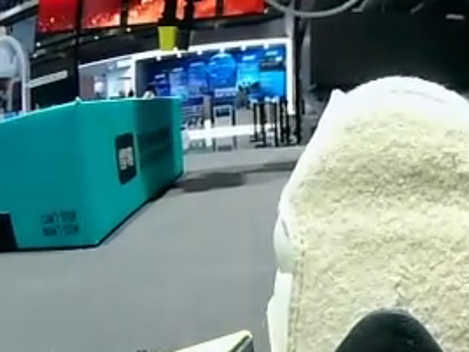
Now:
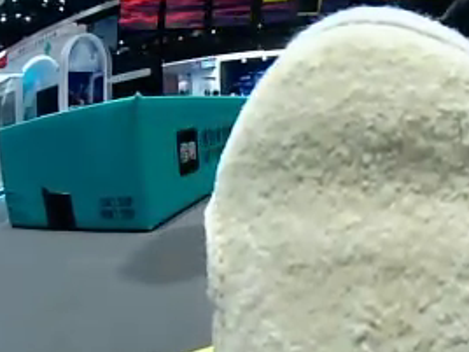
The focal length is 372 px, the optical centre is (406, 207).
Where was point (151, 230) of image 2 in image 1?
[97, 244]
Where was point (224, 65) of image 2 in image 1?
[139, 64]
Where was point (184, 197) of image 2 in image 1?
[124, 206]
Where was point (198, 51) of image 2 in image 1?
[113, 51]
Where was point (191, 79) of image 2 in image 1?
[106, 80]
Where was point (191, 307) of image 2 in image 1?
[165, 323]
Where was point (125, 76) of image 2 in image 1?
[42, 79]
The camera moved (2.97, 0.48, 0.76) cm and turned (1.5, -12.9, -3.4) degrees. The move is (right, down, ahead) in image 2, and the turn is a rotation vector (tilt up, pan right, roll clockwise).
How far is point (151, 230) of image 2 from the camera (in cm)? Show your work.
Match in image 1: (97, 244)
Lens distortion: too large to triangulate
Depth ≈ 32.4 cm
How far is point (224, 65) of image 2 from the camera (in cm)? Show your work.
Match in image 1: (139, 64)
Lens distortion: too large to triangulate
Depth ≈ 431.4 cm
